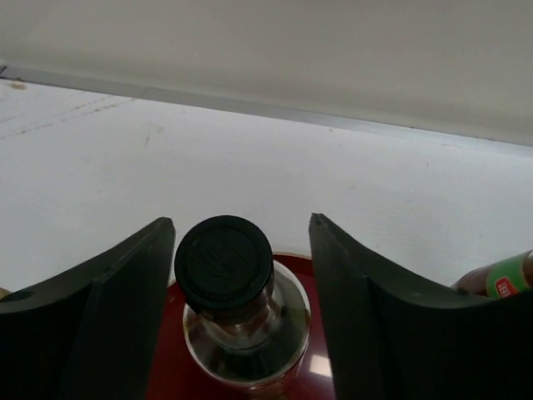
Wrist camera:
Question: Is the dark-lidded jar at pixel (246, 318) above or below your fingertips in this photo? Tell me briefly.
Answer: In the photo, the dark-lidded jar at pixel (246, 318) is below the fingertips.

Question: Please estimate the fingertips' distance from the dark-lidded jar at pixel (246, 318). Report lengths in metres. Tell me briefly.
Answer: Roughly 0.038 m.

